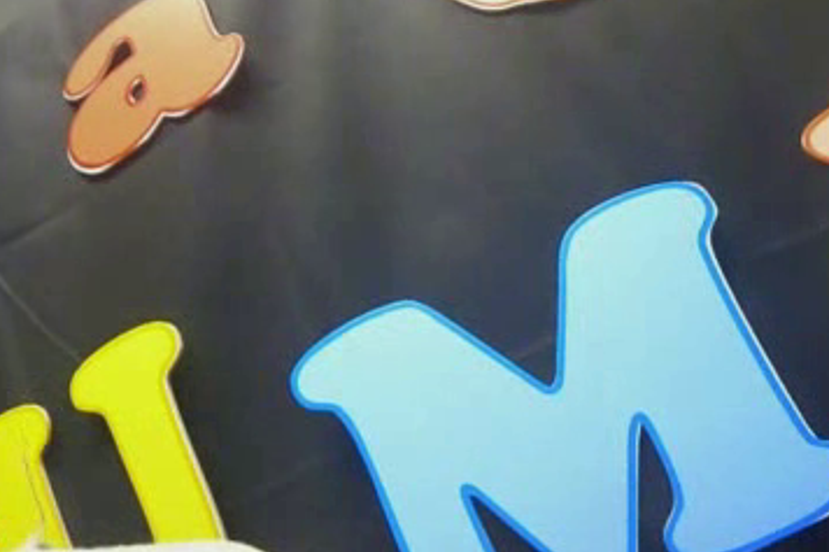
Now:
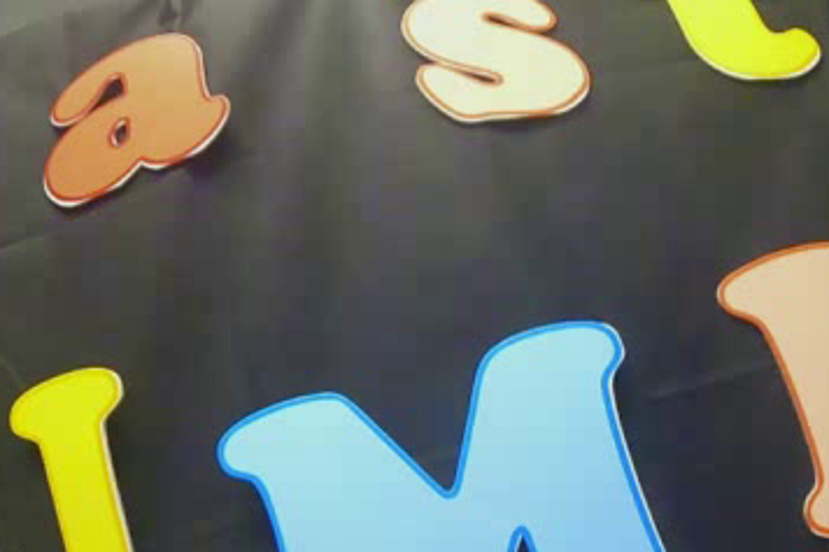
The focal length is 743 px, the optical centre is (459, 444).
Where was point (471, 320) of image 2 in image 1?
[542, 202]
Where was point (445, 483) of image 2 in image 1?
[546, 377]
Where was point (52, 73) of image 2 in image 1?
[57, 53]
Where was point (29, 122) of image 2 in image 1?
[42, 102]
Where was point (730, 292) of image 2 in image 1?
[815, 138]
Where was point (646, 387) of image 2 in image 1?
[747, 245]
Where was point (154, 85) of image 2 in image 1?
[162, 38]
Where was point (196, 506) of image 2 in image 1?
[278, 451]
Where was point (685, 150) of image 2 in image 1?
[731, 9]
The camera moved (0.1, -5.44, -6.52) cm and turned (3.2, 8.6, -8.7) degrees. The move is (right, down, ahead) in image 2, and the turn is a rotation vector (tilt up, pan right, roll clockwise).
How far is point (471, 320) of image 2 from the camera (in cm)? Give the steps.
Match in image 1: (542, 202)
Lens distortion: too large to triangulate
Depth ≈ 62.6 cm
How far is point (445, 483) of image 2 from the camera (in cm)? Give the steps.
Match in image 1: (546, 377)
Lens distortion: too large to triangulate
Depth ≈ 60.4 cm
